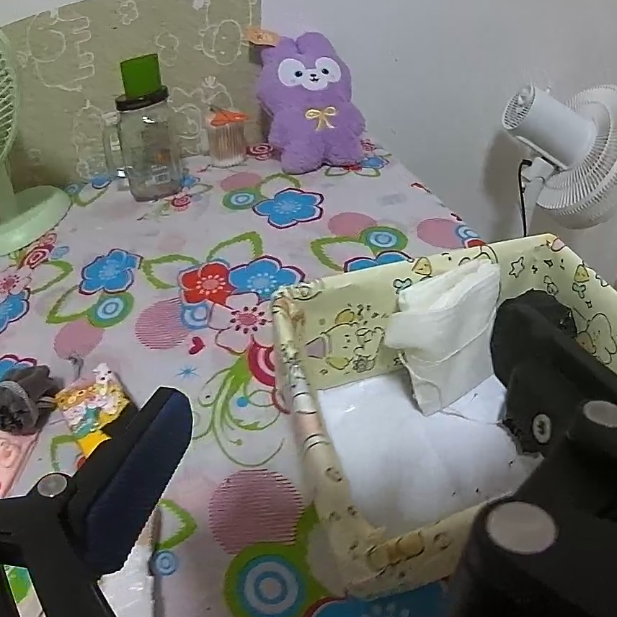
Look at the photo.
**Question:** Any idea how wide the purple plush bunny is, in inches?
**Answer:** roughly 4.9 inches

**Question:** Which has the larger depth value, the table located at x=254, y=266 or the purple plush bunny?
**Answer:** the purple plush bunny

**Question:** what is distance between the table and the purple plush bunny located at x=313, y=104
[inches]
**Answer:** roughly 10.6 inches

